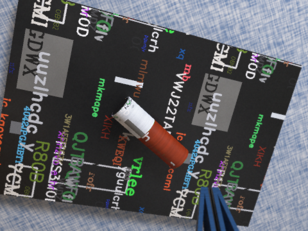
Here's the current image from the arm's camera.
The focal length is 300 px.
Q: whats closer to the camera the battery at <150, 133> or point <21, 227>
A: The battery at <150, 133>.
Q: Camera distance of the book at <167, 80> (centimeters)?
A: 25.1 centimeters.
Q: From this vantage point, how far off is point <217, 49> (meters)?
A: 0.252 meters.
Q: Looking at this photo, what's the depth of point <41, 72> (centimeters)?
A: 23.3 centimeters.
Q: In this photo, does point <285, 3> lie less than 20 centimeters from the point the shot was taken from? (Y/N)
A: N.
